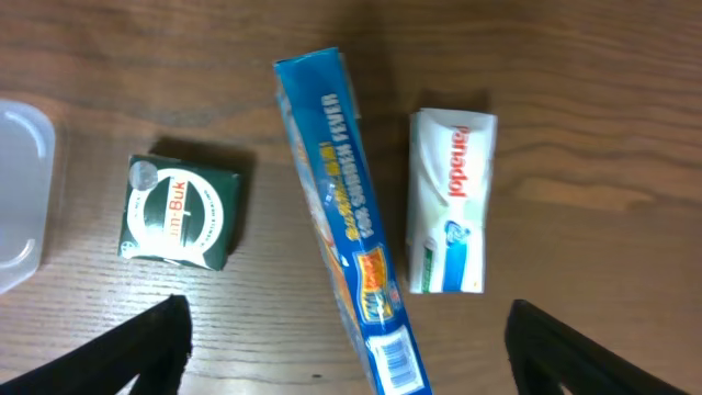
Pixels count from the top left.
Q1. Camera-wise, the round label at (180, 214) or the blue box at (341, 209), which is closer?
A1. The blue box.

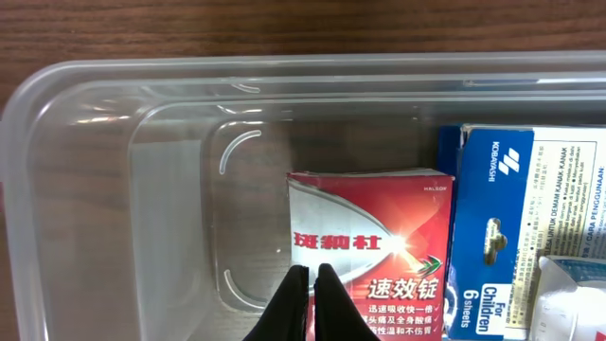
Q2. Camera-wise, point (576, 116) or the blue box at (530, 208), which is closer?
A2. The blue box at (530, 208).

